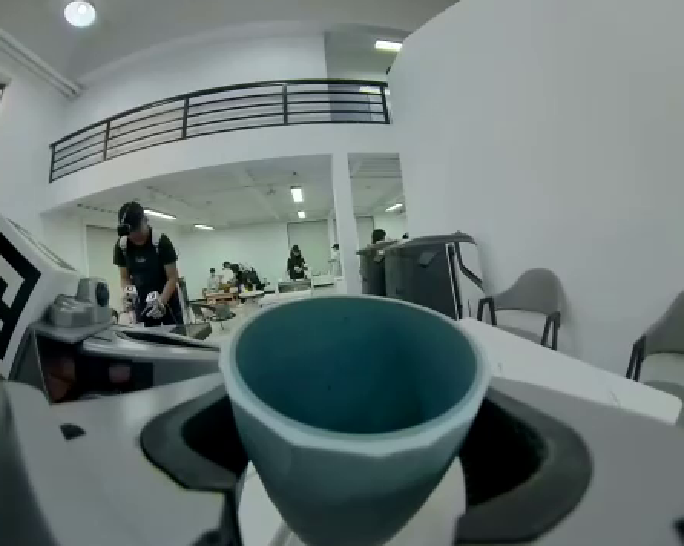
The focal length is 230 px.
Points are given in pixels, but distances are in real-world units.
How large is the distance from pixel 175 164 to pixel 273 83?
5.793 ft

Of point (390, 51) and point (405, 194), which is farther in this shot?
point (390, 51)

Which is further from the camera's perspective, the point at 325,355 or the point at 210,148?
the point at 210,148

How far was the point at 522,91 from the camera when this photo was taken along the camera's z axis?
96.9 cm

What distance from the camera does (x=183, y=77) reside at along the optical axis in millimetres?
2499

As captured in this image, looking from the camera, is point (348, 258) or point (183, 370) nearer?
point (183, 370)

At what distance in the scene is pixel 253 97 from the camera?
8.834ft

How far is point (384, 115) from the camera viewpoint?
298.4 cm

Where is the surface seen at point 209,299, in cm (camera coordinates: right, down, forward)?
(-378.3, 78.7, 615.2)

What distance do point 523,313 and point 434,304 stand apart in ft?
2.059

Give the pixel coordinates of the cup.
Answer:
(356, 413)

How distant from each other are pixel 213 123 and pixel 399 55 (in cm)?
268.5

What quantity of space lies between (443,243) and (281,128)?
8.360 ft

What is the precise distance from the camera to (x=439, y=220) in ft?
7.282

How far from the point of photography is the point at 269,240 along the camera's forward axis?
21.215ft

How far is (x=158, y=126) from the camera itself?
251.6cm

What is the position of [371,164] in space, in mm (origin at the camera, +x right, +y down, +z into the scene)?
(465, -1709, 3425)

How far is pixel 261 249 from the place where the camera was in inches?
254.19
